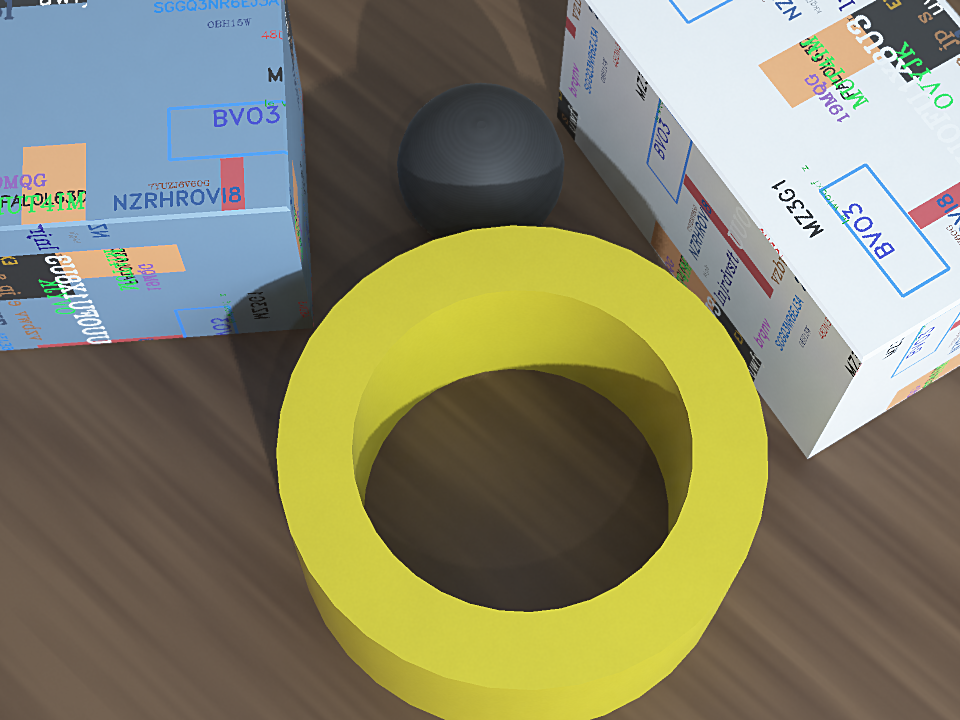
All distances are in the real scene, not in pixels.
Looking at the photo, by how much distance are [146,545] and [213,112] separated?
0.109m

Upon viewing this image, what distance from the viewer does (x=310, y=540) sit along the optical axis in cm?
37.1

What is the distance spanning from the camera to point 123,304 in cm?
41.9

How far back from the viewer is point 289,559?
419 mm

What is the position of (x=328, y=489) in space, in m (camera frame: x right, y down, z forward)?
(-0.033, 0.029, 0.375)

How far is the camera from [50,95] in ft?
1.284

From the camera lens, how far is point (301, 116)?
1.496ft

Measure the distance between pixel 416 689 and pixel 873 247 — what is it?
14.3 centimetres

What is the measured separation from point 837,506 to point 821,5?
123 millimetres

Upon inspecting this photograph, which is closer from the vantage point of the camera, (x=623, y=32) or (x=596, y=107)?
(x=623, y=32)

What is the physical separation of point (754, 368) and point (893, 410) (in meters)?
0.038

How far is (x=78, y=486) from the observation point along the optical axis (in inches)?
16.74

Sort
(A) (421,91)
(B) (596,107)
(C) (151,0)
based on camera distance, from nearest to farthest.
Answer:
(C) (151,0)
(B) (596,107)
(A) (421,91)

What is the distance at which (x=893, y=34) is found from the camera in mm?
402

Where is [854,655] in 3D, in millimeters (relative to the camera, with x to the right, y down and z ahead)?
(90, 71, 411)

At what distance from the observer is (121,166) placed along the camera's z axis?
0.384 m

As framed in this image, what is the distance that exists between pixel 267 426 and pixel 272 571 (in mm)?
38

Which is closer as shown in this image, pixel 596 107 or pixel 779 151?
pixel 779 151

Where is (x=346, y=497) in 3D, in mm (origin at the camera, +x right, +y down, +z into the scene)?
(-29, 30, 374)

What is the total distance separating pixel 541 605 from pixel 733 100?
0.129 metres

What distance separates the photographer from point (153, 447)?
429 millimetres

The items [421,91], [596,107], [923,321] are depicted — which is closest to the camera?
[923,321]

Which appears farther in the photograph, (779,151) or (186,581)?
(186,581)
